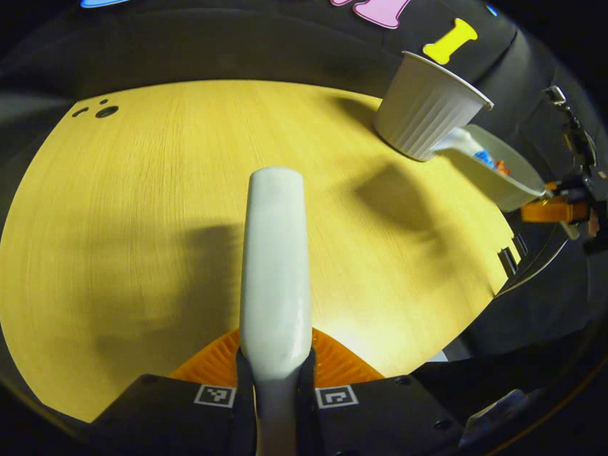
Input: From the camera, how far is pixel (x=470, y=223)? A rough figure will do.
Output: 16 in
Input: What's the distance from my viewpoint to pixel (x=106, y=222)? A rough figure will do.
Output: 8 in
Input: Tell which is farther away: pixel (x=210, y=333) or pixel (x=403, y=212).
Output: pixel (x=403, y=212)
